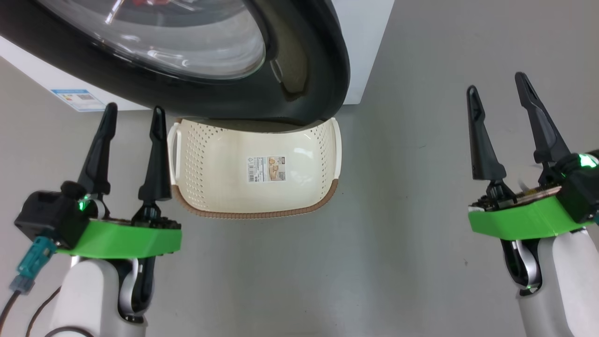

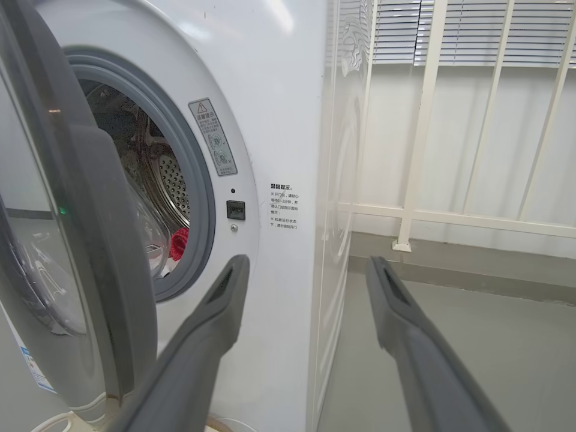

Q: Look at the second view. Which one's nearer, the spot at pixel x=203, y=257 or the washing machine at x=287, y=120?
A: the washing machine at x=287, y=120
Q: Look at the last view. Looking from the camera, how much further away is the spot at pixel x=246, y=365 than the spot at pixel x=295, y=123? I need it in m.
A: 0.112 m
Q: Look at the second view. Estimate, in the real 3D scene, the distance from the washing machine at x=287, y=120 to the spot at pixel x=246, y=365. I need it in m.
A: 0.307 m
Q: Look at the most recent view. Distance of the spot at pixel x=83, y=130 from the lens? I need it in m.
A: 0.168 m
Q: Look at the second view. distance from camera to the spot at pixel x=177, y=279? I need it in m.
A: 0.395 m
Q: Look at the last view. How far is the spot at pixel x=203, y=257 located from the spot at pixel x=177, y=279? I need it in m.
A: 0.057 m
